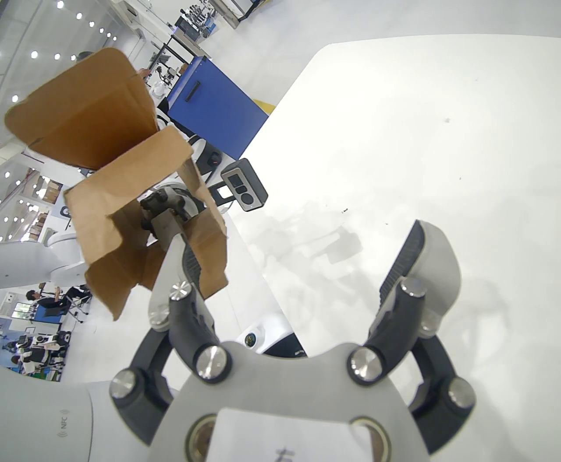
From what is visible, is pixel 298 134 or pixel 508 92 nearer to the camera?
pixel 508 92

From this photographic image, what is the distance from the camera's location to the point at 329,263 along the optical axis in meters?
0.352

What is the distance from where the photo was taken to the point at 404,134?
0.356 m

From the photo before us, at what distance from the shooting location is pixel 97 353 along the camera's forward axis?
2949 mm

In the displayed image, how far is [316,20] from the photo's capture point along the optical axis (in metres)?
2.503

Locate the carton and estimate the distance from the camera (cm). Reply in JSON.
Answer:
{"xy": [101, 174], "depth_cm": 12.3}

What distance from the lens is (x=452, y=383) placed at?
61mm

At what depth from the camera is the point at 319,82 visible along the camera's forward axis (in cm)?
58.3

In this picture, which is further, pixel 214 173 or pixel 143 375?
pixel 214 173

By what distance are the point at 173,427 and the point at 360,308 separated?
0.292 m

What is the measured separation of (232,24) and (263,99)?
14.138 feet

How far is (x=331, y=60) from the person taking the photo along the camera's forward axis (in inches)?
23.35

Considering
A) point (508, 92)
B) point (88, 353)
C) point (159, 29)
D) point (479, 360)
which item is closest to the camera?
point (479, 360)

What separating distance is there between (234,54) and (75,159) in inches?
221.12

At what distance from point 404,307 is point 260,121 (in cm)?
172.8

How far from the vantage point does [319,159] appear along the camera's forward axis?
0.463m

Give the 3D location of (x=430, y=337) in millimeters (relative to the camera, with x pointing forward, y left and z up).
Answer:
(71, -49, -40)

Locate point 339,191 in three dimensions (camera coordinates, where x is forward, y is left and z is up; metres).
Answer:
(0.395, -0.097, 0.056)
